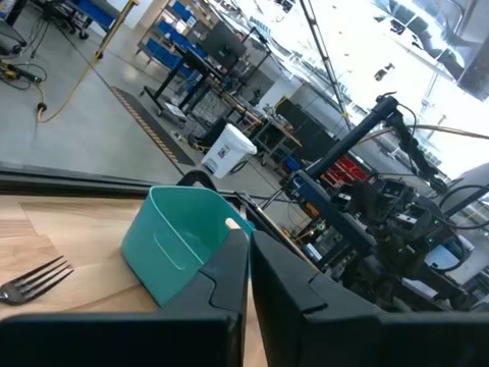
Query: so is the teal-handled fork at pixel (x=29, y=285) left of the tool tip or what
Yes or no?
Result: yes
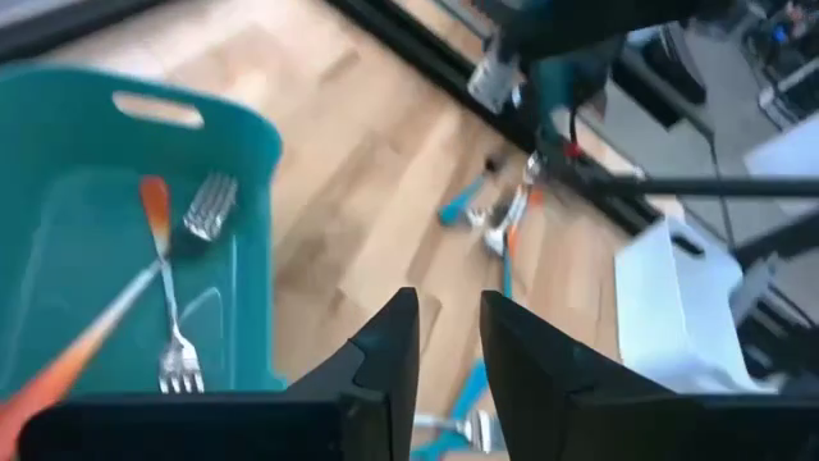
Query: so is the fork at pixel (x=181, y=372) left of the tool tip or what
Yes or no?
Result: yes
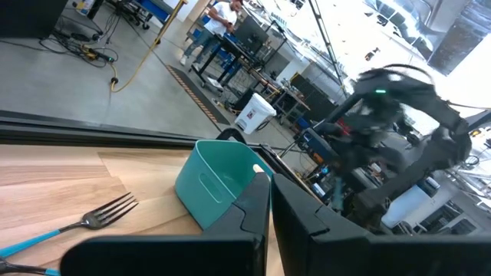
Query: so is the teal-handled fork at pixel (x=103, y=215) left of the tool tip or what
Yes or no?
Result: yes
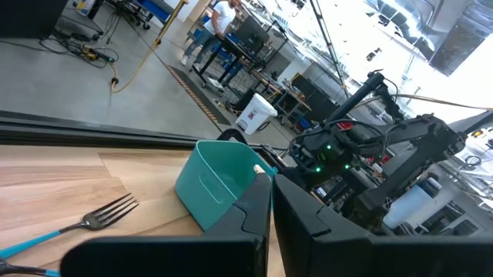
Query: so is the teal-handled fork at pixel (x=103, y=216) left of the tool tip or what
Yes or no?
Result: yes
